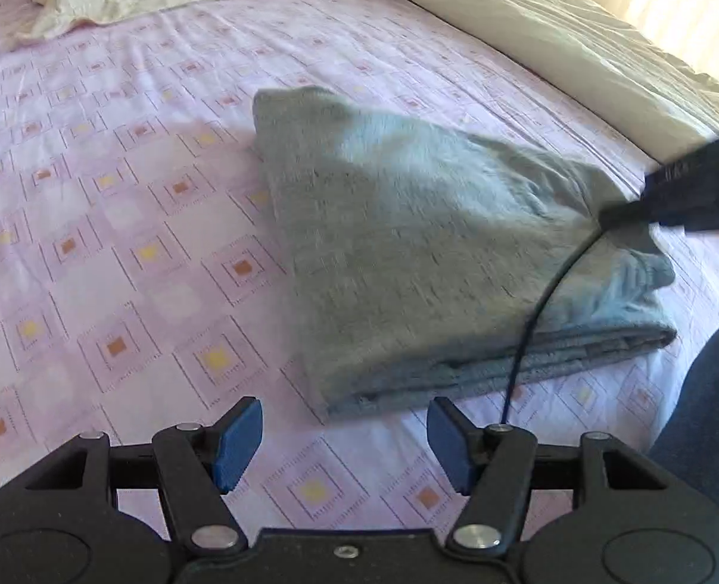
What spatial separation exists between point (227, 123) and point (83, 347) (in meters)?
0.225

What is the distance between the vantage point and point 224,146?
330 mm

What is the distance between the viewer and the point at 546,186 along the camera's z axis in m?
0.324

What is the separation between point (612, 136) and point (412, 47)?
0.330m

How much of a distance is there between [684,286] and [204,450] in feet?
1.576

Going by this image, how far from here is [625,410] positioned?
0.874 ft

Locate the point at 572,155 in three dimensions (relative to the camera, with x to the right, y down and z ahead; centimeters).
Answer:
(25.6, -16.6, 48.3)

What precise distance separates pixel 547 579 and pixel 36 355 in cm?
25.2

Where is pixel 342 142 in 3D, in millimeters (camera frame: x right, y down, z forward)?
(-11, -100, 291)

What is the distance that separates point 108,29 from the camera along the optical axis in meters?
0.446

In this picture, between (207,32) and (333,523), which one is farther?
(207,32)

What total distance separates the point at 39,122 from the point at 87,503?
1.291 feet

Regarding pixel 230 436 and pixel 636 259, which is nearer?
pixel 230 436

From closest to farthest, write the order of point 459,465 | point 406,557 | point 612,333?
point 406,557 < point 459,465 < point 612,333

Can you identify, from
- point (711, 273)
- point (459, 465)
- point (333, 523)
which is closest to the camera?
point (459, 465)

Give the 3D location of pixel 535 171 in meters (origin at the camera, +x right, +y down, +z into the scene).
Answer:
(0.139, -0.096, 0.329)

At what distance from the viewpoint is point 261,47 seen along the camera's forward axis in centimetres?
46.0

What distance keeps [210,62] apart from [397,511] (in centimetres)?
44.5

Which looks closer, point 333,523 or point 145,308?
point 333,523

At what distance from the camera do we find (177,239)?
26.6 cm

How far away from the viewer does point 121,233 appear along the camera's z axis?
0.847 feet

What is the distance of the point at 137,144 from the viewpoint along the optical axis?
31.1cm

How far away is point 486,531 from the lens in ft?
0.199
